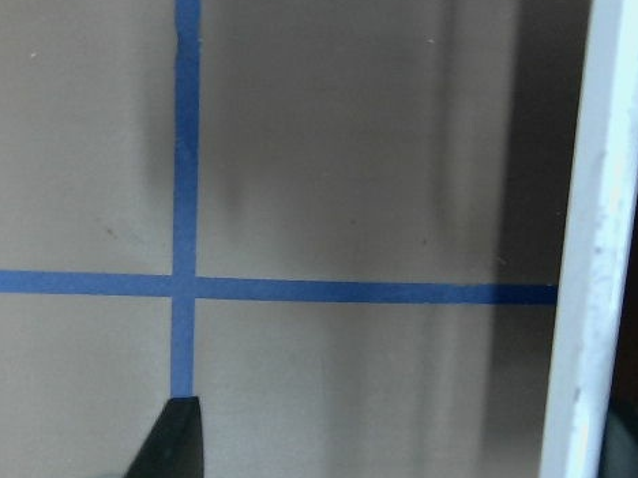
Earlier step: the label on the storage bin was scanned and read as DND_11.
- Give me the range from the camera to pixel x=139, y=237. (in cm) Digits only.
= 28.0
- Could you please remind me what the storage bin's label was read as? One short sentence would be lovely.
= The storage bin's label was read as DND_11.
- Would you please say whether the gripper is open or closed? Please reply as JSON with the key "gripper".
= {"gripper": "open"}
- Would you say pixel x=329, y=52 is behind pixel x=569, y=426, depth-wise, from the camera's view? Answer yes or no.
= Yes.
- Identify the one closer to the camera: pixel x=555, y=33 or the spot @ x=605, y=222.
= spot @ x=605, y=222
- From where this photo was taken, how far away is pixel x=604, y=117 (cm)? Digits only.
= 13.2
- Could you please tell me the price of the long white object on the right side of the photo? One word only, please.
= Unknown
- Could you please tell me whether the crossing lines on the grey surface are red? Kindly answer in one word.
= No
